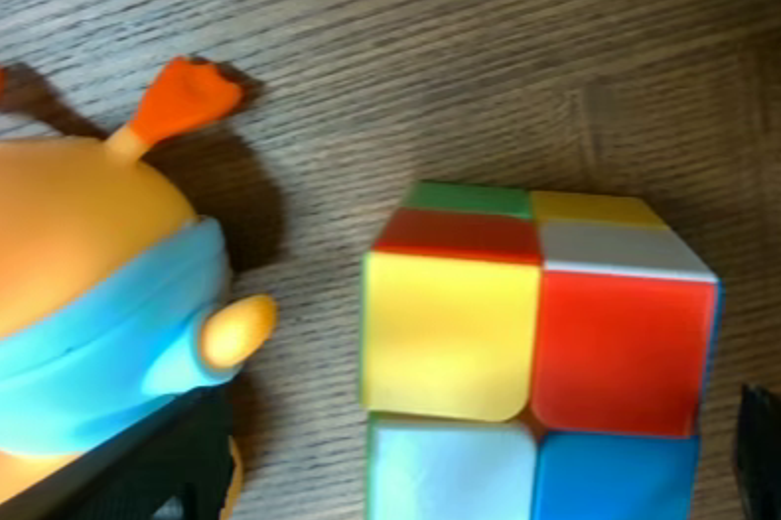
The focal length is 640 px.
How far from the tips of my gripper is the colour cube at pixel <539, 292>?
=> 2.2 cm
